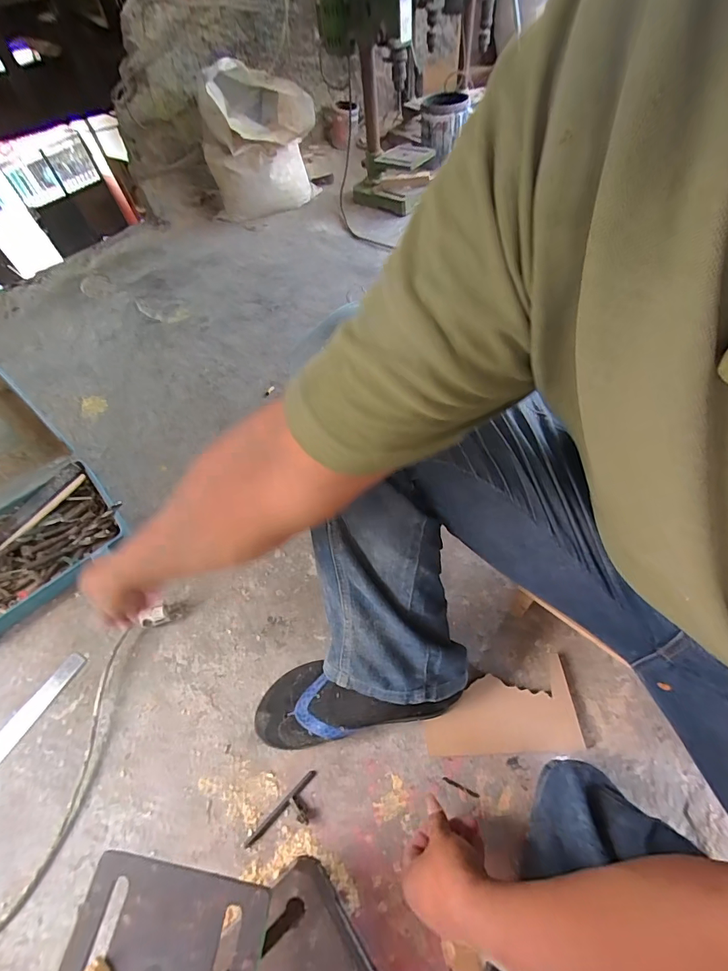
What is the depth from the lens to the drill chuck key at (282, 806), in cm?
50.5
